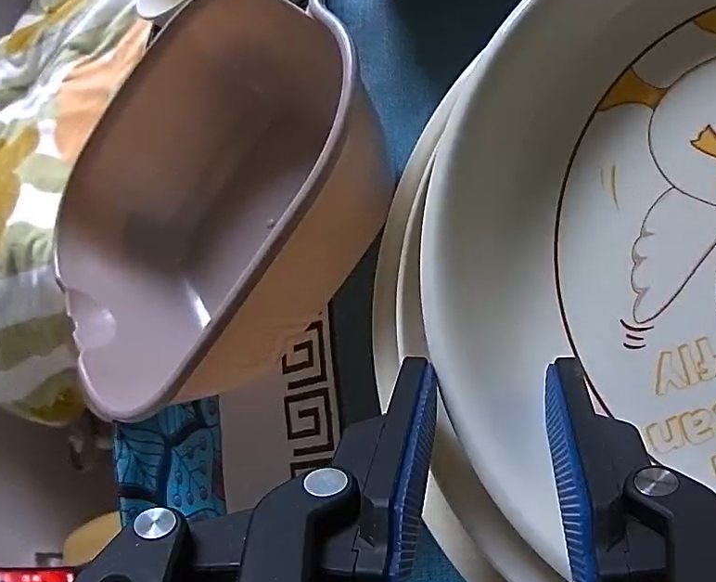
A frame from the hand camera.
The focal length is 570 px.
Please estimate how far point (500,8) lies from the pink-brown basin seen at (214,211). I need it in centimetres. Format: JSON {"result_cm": 15.4}
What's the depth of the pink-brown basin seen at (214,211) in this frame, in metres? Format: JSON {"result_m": 0.259}
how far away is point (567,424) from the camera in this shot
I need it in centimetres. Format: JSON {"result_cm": 9.0}
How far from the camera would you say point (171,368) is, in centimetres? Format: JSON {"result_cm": 20.3}
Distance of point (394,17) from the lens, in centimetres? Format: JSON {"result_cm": 23.3}
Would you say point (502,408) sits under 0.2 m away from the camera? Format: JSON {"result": true}
